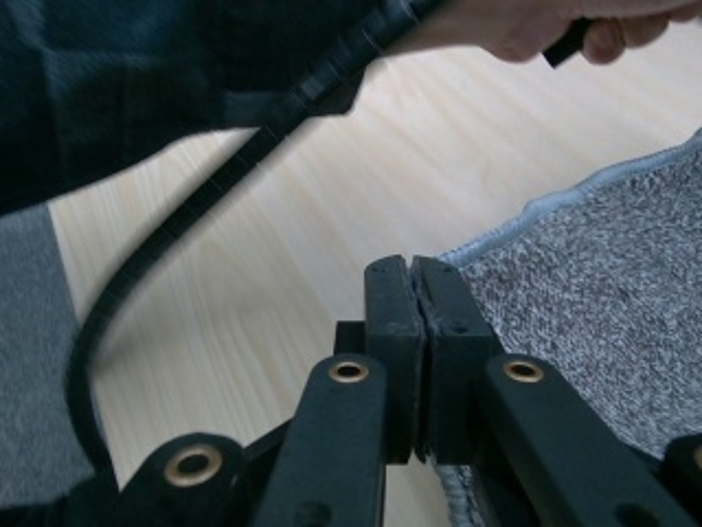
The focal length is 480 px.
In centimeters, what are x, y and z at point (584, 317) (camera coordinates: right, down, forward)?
(11.1, 2.5, 22.2)

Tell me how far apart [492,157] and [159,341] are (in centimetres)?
23.4

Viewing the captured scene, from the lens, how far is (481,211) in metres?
0.283

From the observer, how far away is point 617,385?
204 millimetres

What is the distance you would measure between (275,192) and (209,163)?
50 mm

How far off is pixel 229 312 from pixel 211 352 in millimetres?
23

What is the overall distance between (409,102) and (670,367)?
0.249 m

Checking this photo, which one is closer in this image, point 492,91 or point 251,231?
point 251,231

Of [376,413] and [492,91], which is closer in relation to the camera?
[376,413]

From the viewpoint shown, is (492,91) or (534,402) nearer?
(534,402)

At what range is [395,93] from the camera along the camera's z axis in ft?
1.209

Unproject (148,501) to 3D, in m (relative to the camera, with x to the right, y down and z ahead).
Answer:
(-0.022, 0.026, 0.052)

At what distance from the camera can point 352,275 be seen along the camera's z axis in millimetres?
252

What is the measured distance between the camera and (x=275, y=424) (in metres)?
0.201

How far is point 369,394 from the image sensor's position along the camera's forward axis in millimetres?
67

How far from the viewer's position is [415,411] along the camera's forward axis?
8.2cm

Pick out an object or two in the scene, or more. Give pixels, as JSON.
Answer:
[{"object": "cloth", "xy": [604, 174]}, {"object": "black cable", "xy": [222, 183]}]

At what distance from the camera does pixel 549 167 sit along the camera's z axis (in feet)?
1.018
